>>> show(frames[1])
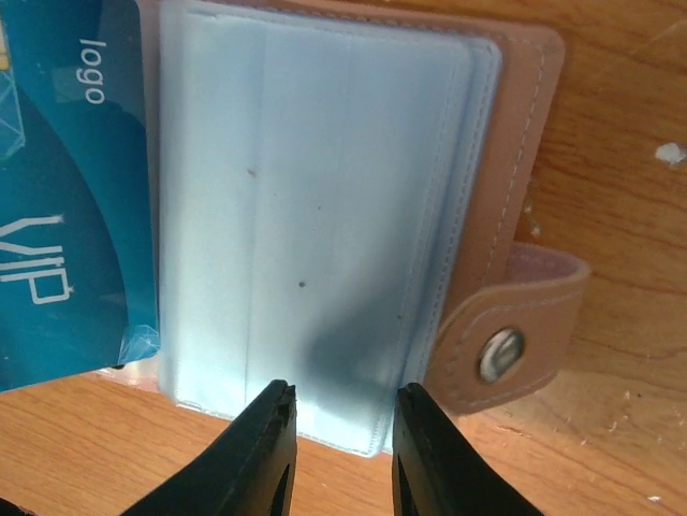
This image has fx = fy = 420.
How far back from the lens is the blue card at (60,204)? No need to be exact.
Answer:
Roughly 3 inches.
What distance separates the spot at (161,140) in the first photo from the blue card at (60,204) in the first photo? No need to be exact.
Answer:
About 1 inch.
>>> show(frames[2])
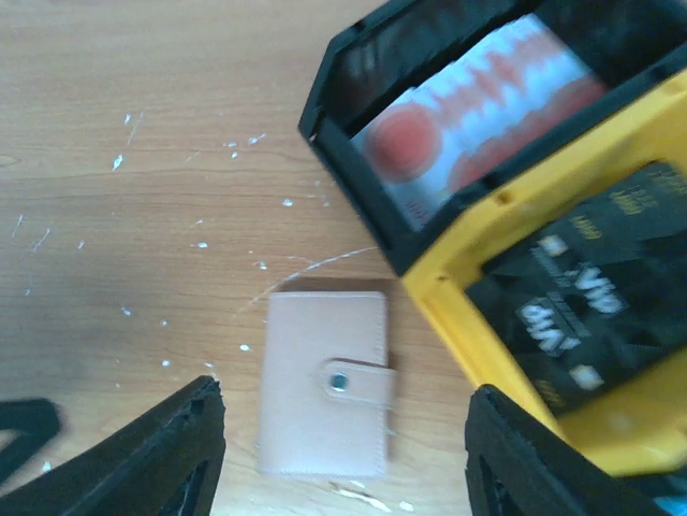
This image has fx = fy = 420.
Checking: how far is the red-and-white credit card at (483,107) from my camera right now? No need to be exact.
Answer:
Estimated at 10 inches.
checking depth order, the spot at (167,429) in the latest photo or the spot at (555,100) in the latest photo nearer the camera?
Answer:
The spot at (167,429) in the latest photo, it seems.
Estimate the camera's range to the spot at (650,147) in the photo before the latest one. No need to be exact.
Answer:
Estimated at 3 inches.
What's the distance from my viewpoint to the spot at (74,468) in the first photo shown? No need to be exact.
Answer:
About 6 inches from the camera.
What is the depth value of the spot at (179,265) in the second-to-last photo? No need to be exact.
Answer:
About 4 inches.
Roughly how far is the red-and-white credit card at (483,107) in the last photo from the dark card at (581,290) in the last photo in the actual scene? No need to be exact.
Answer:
5 inches
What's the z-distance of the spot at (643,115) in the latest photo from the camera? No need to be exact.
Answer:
7 inches.
